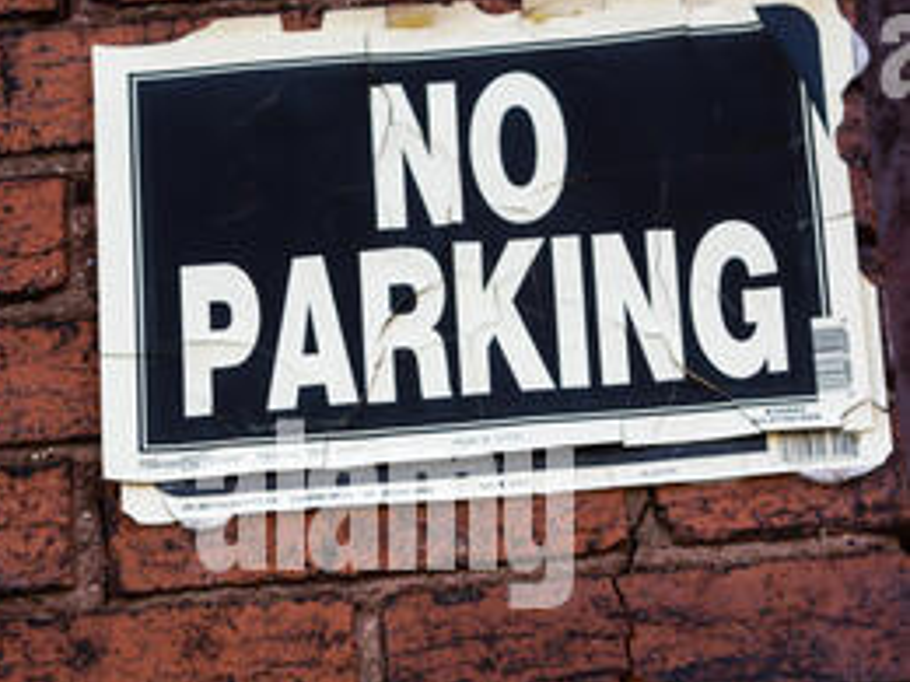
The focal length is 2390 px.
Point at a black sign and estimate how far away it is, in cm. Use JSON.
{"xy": [481, 243], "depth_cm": 95.2}
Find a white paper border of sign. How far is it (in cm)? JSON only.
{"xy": [442, 40], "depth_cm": 96.2}
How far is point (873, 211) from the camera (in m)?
0.961
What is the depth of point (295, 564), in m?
0.945
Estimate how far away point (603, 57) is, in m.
0.960
